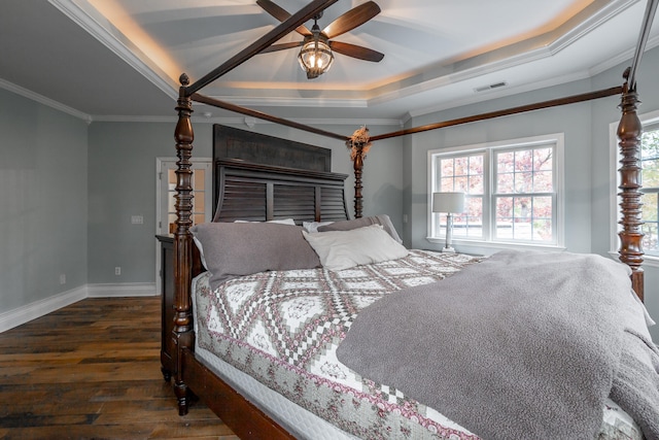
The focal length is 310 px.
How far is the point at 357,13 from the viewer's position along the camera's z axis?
83.8 inches

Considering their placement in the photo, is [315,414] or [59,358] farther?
[59,358]

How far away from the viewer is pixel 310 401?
1107 mm

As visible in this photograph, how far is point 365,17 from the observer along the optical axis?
2131 mm

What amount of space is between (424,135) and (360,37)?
71.5 inches

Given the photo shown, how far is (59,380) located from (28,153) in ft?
8.97

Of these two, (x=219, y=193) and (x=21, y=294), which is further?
(x=21, y=294)

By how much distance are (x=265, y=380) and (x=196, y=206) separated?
3699mm

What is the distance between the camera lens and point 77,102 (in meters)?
3.80

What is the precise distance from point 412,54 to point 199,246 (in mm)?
2867

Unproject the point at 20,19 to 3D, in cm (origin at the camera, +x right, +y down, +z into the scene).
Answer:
(-215, -140, 217)

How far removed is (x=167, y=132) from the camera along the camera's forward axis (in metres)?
4.50

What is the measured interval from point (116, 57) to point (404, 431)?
3418mm

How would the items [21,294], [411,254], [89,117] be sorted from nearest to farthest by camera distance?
[411,254], [21,294], [89,117]

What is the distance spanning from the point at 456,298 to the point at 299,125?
2079 millimetres

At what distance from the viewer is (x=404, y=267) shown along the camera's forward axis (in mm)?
2064

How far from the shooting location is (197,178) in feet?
14.8

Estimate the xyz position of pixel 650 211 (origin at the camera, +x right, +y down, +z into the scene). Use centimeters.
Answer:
(288, -7, 280)

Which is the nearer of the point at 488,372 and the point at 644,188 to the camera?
the point at 488,372

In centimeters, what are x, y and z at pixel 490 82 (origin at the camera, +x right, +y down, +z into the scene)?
(179, -152, 346)

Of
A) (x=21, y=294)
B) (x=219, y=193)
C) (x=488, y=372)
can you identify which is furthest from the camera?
(x=21, y=294)

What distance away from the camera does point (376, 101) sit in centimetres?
406

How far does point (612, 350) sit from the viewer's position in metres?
0.70
